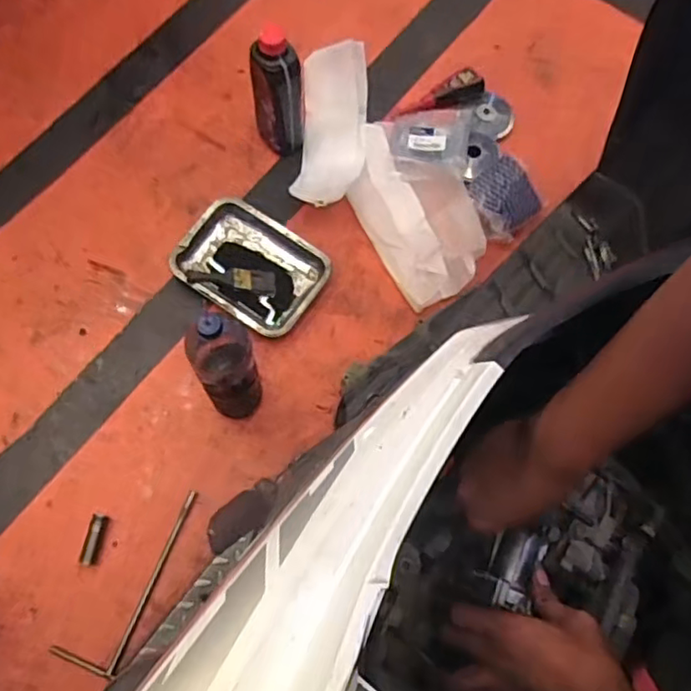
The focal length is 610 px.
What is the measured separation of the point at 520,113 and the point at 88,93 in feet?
2.943

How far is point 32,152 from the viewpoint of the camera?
124.2cm

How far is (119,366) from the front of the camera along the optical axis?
41.95 inches

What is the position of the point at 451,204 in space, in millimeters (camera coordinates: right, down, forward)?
(195, -256, 1171)

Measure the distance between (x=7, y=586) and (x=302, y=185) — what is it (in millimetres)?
864

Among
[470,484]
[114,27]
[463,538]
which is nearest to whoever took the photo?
[470,484]

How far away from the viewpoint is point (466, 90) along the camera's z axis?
1.280 m

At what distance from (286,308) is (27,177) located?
0.633 m

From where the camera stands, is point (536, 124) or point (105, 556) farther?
point (536, 124)

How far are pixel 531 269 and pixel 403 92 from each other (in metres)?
0.676

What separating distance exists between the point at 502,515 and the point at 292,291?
717mm

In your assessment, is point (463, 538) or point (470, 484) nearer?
point (470, 484)

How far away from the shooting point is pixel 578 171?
48.00 inches

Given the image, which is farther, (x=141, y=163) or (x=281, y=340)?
(x=141, y=163)

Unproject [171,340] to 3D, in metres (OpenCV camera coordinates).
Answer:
(-0.308, -0.005, 1.071)

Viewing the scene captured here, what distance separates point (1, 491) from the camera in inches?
38.60

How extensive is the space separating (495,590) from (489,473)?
0.366 ft

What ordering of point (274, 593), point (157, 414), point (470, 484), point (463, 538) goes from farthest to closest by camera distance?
point (157, 414) > point (463, 538) > point (470, 484) > point (274, 593)

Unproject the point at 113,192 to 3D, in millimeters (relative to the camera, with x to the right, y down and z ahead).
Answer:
(-457, -293, 1212)

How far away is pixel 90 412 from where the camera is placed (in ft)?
3.393

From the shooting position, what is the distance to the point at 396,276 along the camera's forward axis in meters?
1.125

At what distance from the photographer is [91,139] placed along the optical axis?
1293mm

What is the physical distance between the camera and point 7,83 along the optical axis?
4.238ft
